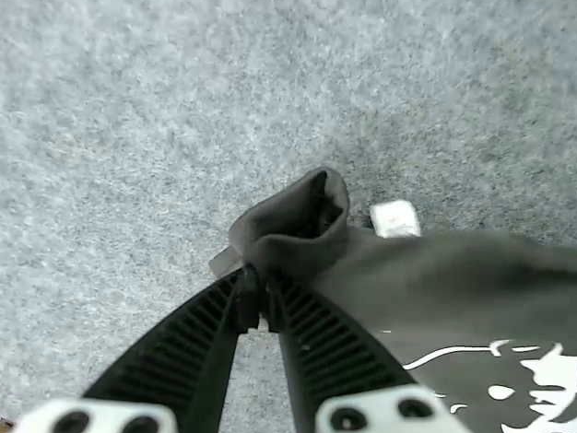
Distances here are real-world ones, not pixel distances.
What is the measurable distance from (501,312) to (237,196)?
122mm

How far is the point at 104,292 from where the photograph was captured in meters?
0.19

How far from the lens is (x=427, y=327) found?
183 millimetres

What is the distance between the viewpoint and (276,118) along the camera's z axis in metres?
0.16

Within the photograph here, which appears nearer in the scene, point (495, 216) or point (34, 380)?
point (495, 216)

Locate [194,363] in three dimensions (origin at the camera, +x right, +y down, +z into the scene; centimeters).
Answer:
(-2.0, 3.1, 9.0)

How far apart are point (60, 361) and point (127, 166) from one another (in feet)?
0.38

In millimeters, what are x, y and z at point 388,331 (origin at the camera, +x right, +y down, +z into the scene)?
(43, 49, 183)

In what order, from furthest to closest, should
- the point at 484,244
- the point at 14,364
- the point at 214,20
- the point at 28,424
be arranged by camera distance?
the point at 14,364
the point at 484,244
the point at 214,20
the point at 28,424

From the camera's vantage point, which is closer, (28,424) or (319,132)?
(28,424)

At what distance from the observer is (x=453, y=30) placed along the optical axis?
149 millimetres

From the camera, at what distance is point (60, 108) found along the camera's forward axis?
0.16 meters

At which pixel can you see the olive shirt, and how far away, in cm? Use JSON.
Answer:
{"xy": [297, 229], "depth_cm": 15.6}

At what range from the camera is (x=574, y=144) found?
0.17m

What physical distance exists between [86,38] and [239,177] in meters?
0.07

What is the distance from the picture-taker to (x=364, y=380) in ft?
0.28

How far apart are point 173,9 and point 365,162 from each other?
90mm

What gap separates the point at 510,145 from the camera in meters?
0.17
